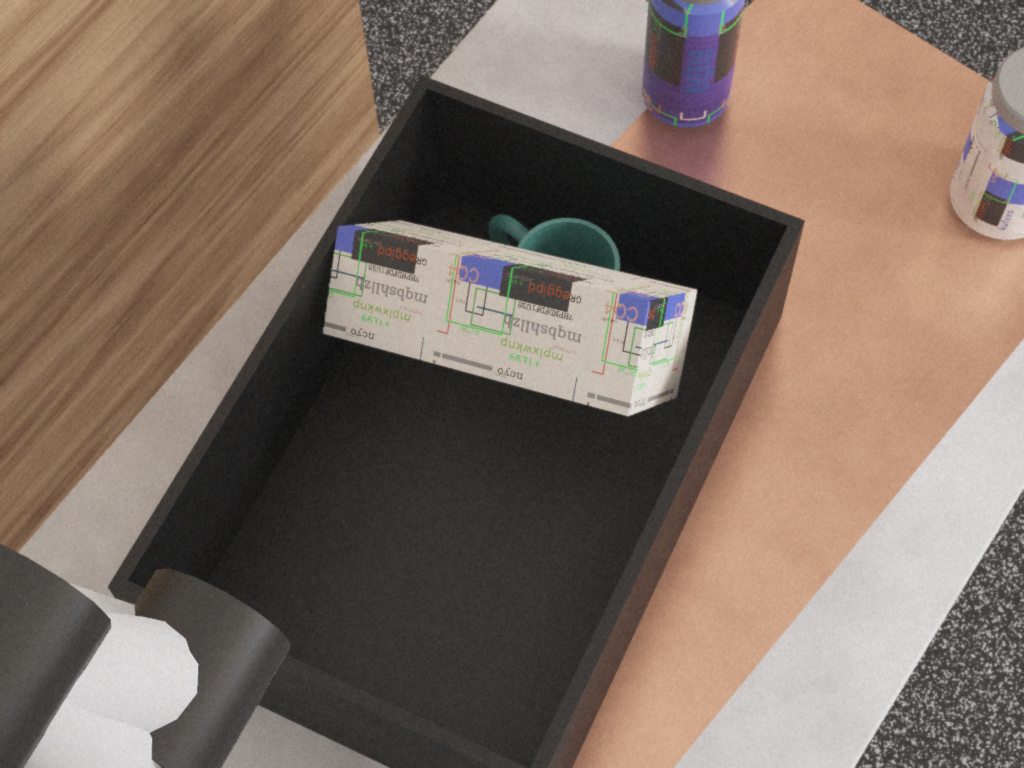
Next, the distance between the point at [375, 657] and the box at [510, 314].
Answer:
22.7cm
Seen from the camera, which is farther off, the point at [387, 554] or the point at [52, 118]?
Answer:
the point at [52, 118]
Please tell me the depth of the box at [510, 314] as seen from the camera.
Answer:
98.6cm
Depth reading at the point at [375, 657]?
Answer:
103.8cm
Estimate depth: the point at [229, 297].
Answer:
162.8cm
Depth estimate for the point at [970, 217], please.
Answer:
115.4cm
